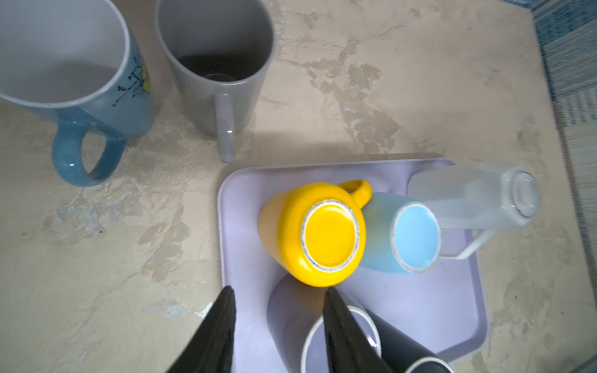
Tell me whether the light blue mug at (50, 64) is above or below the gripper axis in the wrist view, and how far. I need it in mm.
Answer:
up 91 mm
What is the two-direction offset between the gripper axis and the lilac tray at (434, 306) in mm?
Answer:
right 218 mm, down 203 mm
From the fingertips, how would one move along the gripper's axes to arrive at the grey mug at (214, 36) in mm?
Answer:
left 65 mm, up 112 mm, forward 172 mm
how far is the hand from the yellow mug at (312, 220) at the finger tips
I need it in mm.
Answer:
72 mm
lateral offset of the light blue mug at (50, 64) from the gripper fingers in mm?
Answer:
left 184 mm
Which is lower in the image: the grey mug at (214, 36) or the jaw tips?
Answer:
the jaw tips
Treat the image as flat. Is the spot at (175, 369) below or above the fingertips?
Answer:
below
